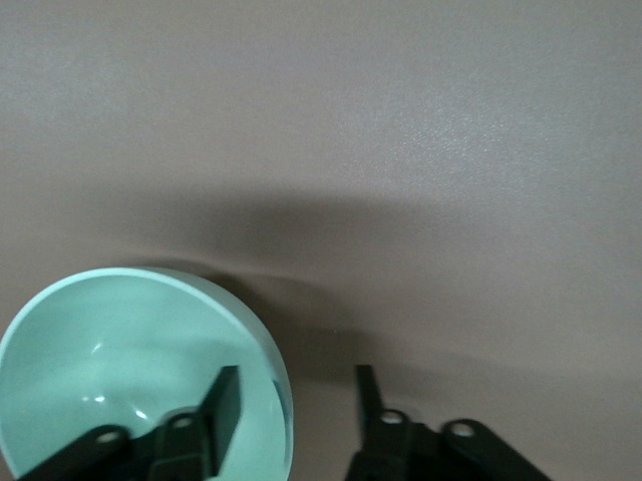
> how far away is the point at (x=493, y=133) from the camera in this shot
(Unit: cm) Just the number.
17.7
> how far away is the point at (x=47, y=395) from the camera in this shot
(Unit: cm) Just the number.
19.3
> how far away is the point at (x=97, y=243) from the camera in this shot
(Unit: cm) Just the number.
21.1
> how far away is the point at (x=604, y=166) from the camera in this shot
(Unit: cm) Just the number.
17.3
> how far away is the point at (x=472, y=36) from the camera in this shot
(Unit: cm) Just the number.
17.2
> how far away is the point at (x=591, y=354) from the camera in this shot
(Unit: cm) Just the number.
18.7
